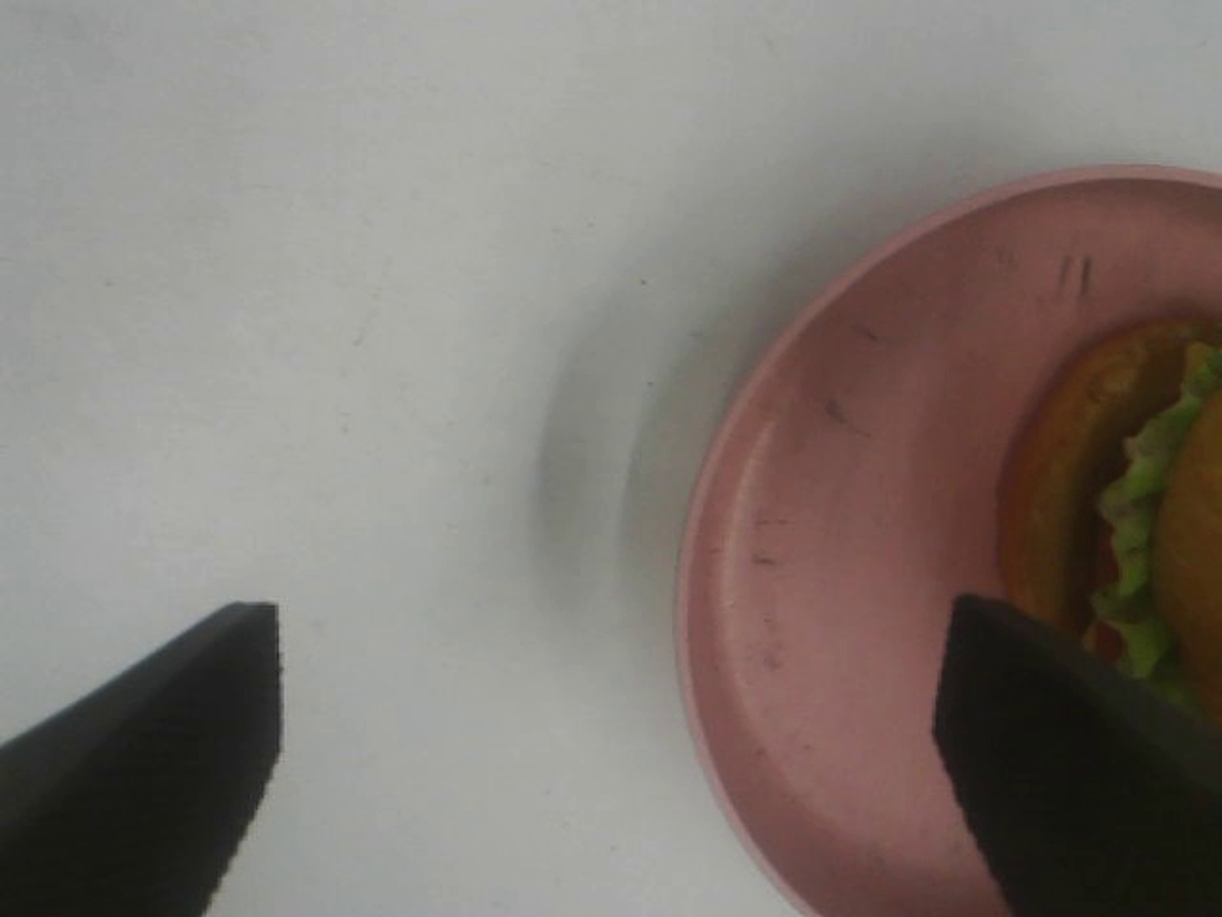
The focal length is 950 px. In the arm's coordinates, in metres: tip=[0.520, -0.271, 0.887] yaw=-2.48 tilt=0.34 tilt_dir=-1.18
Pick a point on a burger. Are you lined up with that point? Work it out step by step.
Burger: pixel (1131, 512)
Where the gripper would land: (557, 533)
Error right in the picture ≈ 0.125 m
Error up in the picture ≈ 0.008 m
Picture right, in the arm's axes = (cos(yaw), sin(yaw)) = (cos(-2.48), sin(-2.48)) = (-0.789, -0.614)
Picture up, in the arm's axes = (-sin(yaw), cos(yaw)) = (0.614, -0.789)
Move = error right × picture right + error up × picture up = 0.125 × (-0.789, -0.614) + 0.008 × (0.614, -0.789) = (-0.094, -0.083) m
Goal = tip + move = (0.520, -0.271) + (-0.094, -0.083) = (0.426, -0.354) m
Distance to move = √((-0.094)² + (-0.083)²) = 0.125 m
Lined up (within 0.02 m)? 0.125 ≥ 0.02, so no
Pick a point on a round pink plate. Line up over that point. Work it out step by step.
Round pink plate: pixel (841, 575)
Where the gripper would land: (557, 533)
Error right in the picture ≈ 0.070 m
Error up in the picture ≈ -0.011 m
Picture right, in the arm's axes = (cos(yaw), sin(yaw)) = (cos(-2.48), sin(-2.48)) = (-0.789, -0.614)
Picture up, in the arm's axes = (-sin(yaw), cos(yaw)) = (0.614, -0.789)
Move = error right × picture right + error up × picture up = 0.070 × (-0.789, -0.614) + (-0.011) × (0.614, -0.789) = (-0.062, -0.034) m
Goal = tip + move = (0.520, -0.271) + (-0.062, -0.034) = (0.458, -0.305) m
Distance to move = √((-0.062)² + (-0.034)²) = 0.071 m
Lined up before moving (within 0.02 m)? 0.071 ≥ 0.02, so no
